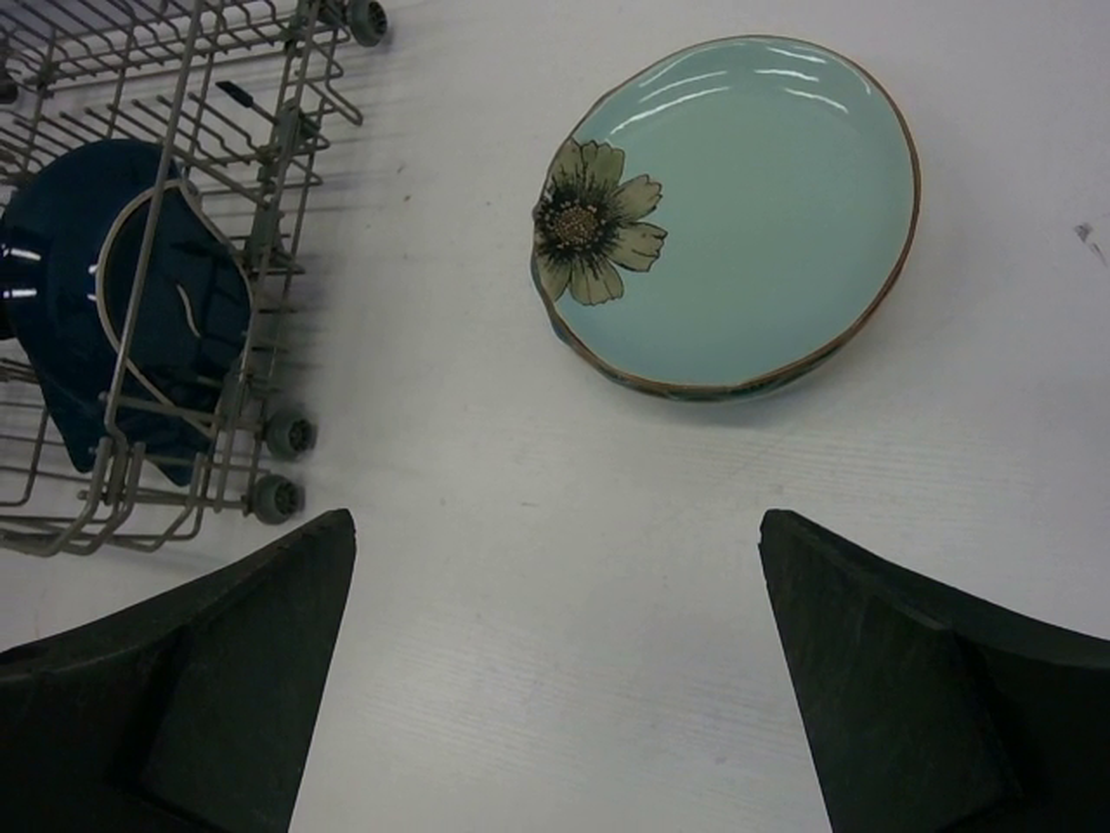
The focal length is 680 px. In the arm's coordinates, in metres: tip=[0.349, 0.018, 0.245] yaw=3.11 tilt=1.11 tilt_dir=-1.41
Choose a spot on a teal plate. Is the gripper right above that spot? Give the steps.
Teal plate: at (731, 203)
Where the gripper would land: (724, 560)
Error right in the image ≈ 0.023 m
Error up in the image ≈ 0.185 m
Image right, in the arm's axes = (cos(yaw), sin(yaw)) = (cos(3.11), sin(3.11)) = (-1.000, 0.032)
Image up, in the arm's axes = (-sin(yaw), cos(yaw)) = (-0.032, -1.000)
Move = error right · image right + error up · image up = 0.023 · (-1.000, 0.032) + 0.185 · (-0.032, -1.000) = (-0.029, -0.184) m
New position = tip + move = (0.349, 0.018) + (-0.029, -0.184) = (0.320, -0.166) m
Length of the move = √((-0.029)² + (-0.184)²) = 0.186 m
Lined up (within 0.02 m)? 0.186 ≥ 0.02, so no
